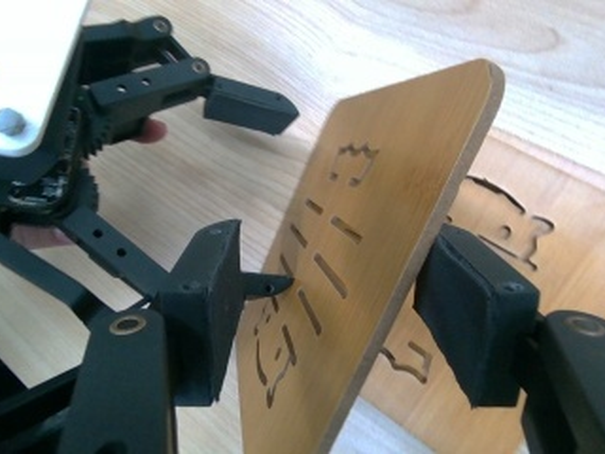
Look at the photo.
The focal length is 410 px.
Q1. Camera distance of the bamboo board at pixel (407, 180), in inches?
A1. approx. 3.7 in

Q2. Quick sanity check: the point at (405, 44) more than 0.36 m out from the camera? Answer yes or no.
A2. no

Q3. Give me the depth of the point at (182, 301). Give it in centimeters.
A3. approx. 7.0 cm

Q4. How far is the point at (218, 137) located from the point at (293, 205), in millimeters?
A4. approx. 70 mm

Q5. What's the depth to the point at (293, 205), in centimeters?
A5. approx. 21.3 cm

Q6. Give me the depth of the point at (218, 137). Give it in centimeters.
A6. approx. 24.4 cm

